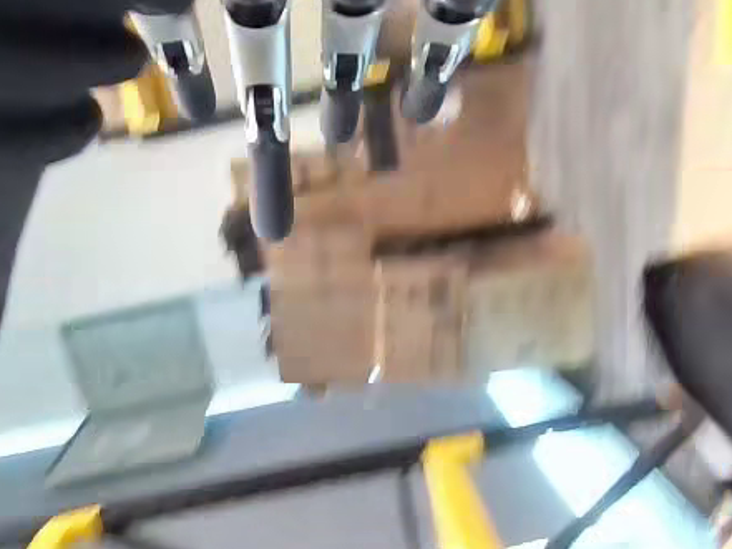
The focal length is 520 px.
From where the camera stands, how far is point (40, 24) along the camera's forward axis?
8.3 cm

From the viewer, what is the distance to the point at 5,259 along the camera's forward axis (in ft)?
0.39

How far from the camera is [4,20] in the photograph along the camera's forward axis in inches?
3.10

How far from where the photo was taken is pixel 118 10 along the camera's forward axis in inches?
3.68

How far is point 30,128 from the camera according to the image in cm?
9.5

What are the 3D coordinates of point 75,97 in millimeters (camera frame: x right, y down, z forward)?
(-59, -36, 99)

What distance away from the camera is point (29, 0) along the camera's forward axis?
7.9cm

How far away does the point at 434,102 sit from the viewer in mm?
188

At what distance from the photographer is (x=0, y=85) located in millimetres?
84

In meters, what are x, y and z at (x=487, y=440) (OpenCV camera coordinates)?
(0.213, 0.300, 0.991)

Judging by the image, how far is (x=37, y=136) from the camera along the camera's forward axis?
9.6 centimetres
